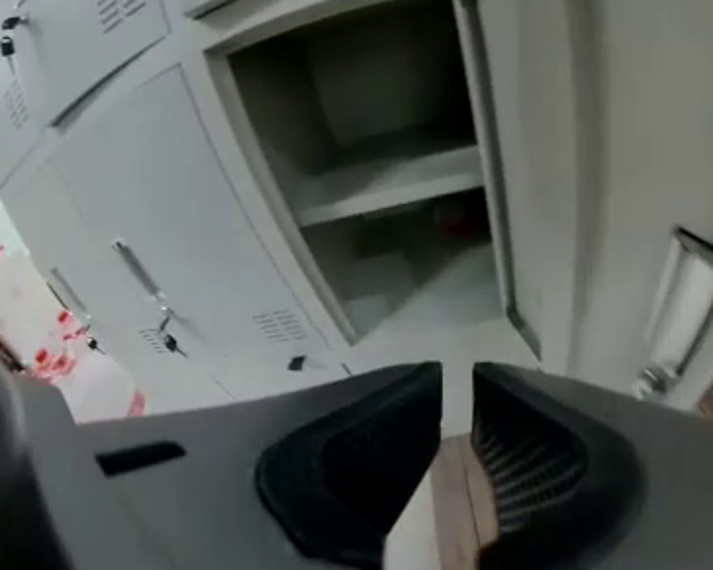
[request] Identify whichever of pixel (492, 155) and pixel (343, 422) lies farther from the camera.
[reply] Pixel (492, 155)
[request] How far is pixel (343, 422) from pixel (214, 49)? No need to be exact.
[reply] 34 cm
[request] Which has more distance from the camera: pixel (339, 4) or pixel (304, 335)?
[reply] Pixel (304, 335)
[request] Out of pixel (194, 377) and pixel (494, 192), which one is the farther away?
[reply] Pixel (194, 377)
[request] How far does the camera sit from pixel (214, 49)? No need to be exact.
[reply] 24 cm
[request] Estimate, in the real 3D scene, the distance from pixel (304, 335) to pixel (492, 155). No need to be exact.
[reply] 37 cm
